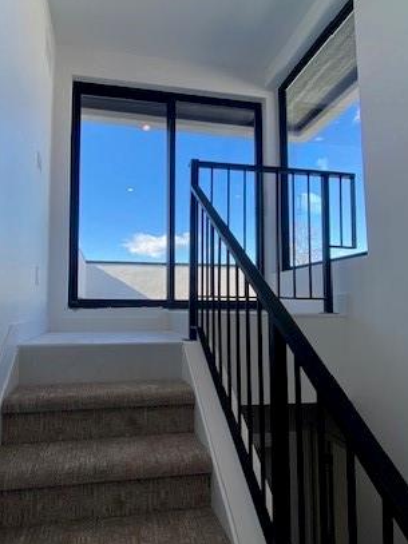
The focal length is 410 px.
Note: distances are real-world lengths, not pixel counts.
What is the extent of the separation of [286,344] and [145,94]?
3.45m

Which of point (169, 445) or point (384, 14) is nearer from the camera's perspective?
point (169, 445)

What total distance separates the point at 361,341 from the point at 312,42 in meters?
2.54

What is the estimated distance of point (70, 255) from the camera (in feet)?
12.0

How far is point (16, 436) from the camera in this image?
67.1 inches

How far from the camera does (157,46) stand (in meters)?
3.74

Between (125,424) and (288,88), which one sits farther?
(288,88)

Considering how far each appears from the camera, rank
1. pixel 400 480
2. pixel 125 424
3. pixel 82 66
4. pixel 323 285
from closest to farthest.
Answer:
pixel 400 480
pixel 125 424
pixel 323 285
pixel 82 66

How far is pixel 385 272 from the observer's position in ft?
8.25

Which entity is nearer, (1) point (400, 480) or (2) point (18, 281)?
(1) point (400, 480)

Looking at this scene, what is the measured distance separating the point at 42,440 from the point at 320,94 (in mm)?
3419

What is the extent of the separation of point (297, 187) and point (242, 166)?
0.90 metres

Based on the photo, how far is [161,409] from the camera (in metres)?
1.89

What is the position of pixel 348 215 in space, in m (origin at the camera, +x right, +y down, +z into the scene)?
(1.02, -0.40, 3.05)

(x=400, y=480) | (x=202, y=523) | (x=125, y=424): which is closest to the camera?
(x=400, y=480)

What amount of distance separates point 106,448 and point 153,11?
129 inches

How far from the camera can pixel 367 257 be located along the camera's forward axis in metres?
2.68

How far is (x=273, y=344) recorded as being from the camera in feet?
4.20

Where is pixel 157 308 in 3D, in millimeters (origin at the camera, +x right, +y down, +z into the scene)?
(-449, 338, 3840)

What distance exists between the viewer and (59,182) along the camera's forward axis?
363 cm

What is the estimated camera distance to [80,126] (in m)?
3.84

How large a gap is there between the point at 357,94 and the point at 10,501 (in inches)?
123

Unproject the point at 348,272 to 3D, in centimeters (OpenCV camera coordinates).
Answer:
(96, 0, 287)
